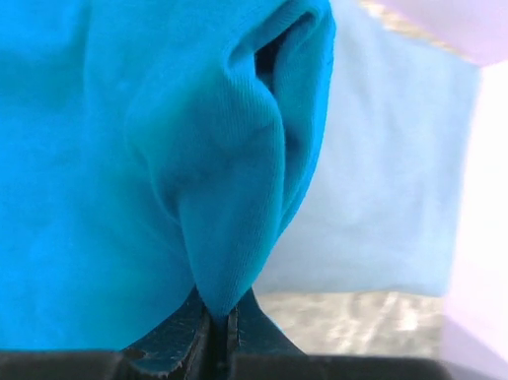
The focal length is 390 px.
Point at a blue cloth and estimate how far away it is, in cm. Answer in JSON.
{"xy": [374, 225], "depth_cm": 31.3}
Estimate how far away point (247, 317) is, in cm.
9.7
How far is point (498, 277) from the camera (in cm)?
43.6
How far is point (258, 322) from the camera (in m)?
0.094
